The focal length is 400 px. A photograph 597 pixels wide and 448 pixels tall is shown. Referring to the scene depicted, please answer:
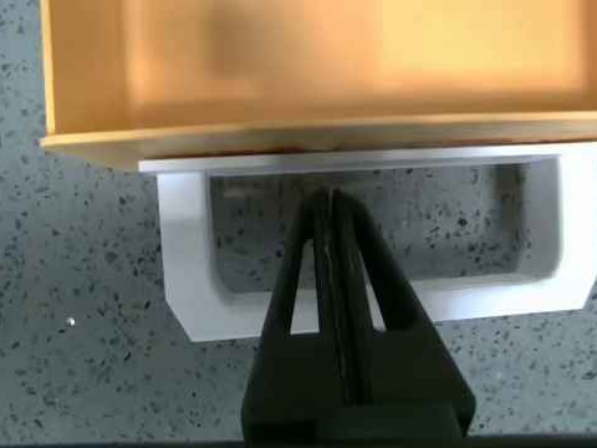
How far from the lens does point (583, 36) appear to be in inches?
6.53

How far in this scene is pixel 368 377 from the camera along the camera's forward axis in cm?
7.7

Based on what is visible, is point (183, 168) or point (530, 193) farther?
point (530, 193)

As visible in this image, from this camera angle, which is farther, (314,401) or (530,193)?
(530,193)

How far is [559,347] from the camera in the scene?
0.173 metres

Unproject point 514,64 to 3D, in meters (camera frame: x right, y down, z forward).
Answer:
(0.090, -0.067, 0.167)

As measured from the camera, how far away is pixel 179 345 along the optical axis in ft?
0.514

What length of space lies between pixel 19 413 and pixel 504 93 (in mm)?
229

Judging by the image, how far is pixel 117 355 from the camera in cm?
15.4

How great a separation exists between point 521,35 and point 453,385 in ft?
0.516

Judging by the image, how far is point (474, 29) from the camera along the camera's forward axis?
16.6 cm

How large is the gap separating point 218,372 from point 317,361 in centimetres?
8.9

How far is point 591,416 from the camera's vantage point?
174mm

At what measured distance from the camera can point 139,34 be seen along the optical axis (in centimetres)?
15.1

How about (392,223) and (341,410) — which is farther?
(392,223)

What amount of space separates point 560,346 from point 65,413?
0.204 meters

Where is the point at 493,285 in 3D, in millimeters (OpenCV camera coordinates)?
(66, 21, 136)

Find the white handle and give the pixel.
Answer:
[372, 305]

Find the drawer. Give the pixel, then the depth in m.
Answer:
(328, 62), 0.160 m
